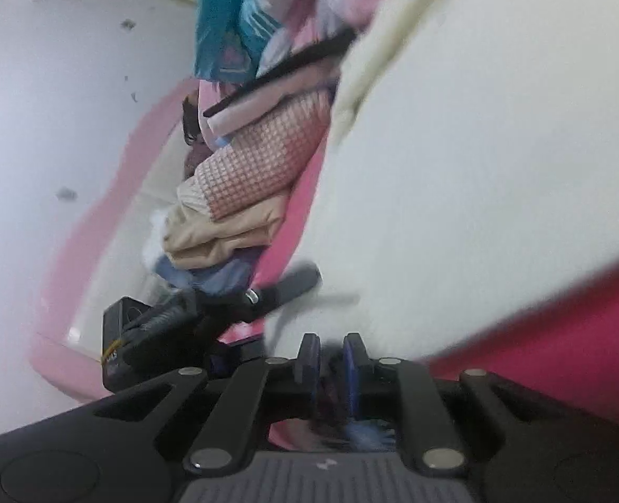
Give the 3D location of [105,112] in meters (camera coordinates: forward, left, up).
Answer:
(1.999, 1.214, 0.819)

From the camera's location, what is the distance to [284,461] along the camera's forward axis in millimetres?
57

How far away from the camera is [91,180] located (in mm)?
1783

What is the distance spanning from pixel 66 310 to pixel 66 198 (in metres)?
0.639

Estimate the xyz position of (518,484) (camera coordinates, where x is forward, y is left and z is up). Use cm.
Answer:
(4.7, -3.2, -3.6)

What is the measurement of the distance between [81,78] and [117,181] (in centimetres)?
90.9

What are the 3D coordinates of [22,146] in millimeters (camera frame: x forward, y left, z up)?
(1725, 1621, 593)

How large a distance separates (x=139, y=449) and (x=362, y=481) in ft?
0.121

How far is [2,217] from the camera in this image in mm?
1486

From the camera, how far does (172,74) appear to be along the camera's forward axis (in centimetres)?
218.3

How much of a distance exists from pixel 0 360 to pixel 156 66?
1.918 meters

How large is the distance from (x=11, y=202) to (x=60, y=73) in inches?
39.69

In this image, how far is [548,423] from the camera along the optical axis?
0.192 feet

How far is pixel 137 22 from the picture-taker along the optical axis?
2142 millimetres

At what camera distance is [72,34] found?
2.057 meters

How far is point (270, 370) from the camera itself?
0.092 metres

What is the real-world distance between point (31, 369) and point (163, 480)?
1580mm

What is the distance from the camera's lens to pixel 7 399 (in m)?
1.058
